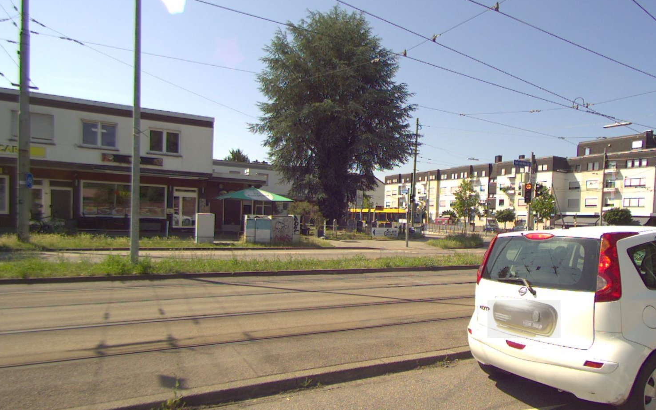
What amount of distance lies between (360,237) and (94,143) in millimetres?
15864

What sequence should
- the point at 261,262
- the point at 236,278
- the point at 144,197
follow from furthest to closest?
the point at 144,197 → the point at 261,262 → the point at 236,278

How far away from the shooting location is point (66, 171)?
1032 inches

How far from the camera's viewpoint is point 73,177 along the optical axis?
26320 mm

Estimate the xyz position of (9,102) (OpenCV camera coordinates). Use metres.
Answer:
(-15.74, -4.84, 23.49)

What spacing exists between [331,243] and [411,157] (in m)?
24.2

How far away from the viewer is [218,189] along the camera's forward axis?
31.0 m

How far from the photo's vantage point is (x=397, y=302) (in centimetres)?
769

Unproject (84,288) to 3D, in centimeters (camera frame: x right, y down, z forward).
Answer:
(-444, 148, 836)

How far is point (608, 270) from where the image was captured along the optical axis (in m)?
3.02

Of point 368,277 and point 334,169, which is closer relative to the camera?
point 368,277

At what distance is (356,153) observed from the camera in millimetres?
36639

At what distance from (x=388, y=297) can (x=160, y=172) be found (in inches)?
880

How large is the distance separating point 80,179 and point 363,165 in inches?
794

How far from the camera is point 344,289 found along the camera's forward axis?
8944 millimetres

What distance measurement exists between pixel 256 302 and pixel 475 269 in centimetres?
433

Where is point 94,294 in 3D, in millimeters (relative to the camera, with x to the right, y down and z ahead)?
(-3953, 1485, 7733)

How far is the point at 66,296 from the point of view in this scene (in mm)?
7662

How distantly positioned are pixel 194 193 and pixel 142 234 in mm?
6663

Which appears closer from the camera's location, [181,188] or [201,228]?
[201,228]

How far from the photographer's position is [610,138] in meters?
66.8

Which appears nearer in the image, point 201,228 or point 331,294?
point 331,294

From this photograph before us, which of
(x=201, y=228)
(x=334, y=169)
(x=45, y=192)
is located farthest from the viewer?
(x=334, y=169)
